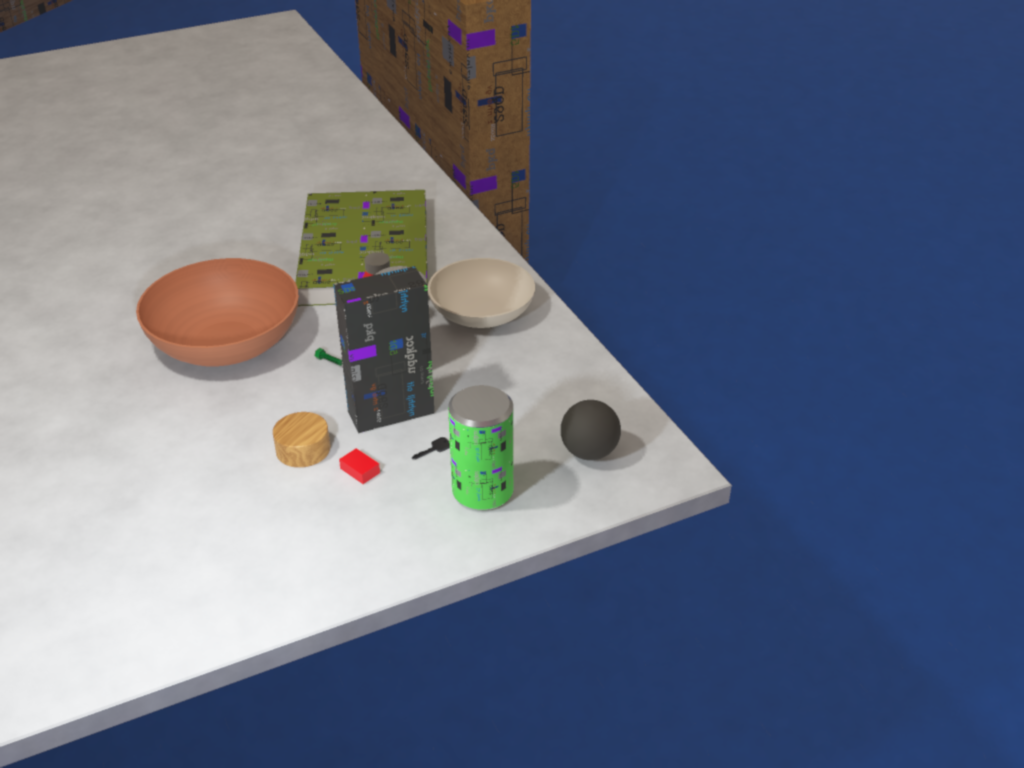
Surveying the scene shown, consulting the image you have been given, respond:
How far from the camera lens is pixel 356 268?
61.23 inches

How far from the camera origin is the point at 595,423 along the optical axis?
1256 mm

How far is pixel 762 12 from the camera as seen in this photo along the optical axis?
4.89m

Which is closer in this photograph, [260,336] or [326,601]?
[326,601]

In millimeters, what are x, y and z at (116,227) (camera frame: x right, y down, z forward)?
(-569, -225, 1694)

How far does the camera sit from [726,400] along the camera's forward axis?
288.0 centimetres

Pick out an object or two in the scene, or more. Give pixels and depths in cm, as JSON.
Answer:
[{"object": "ball", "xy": [590, 430], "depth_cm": 125.5}, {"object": "book", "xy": [357, 235], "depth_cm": 162.1}]

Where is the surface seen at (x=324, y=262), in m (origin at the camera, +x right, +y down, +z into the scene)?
(-0.250, -0.162, 1.567)

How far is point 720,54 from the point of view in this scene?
4546 millimetres

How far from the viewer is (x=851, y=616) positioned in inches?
92.24

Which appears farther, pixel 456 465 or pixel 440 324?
pixel 440 324

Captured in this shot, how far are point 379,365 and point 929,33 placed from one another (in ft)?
13.49

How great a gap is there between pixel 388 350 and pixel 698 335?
6.290 feet

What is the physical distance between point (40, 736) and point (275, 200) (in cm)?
93.3

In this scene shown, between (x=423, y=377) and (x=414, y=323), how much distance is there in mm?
76

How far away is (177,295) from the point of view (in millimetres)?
1494

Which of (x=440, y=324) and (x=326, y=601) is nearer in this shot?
(x=326, y=601)

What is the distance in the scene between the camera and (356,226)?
1.64m
